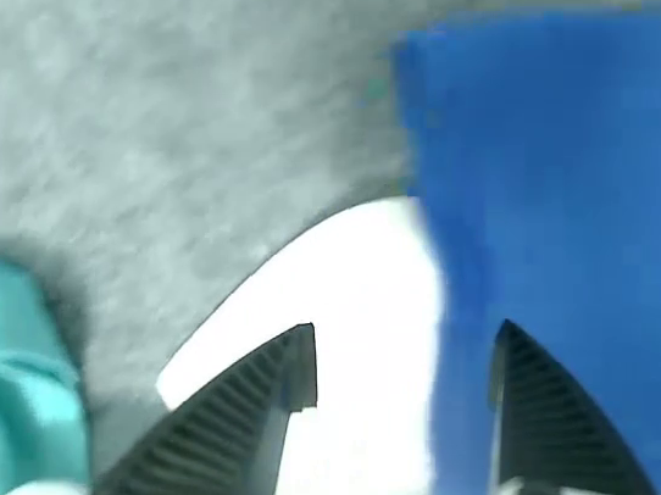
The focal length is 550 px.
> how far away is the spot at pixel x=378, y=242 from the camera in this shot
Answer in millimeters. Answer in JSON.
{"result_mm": 162}
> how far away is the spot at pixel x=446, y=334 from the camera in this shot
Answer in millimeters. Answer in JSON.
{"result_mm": 173}
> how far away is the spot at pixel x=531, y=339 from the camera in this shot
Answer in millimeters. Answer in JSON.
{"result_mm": 119}
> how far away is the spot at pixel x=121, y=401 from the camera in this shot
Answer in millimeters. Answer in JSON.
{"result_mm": 187}
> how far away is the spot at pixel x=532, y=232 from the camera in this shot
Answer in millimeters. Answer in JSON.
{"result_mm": 162}
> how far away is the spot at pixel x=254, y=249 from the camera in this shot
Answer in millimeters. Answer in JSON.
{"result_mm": 168}
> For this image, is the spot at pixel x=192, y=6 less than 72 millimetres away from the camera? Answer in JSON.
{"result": false}
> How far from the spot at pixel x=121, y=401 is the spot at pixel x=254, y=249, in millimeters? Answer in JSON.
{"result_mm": 72}
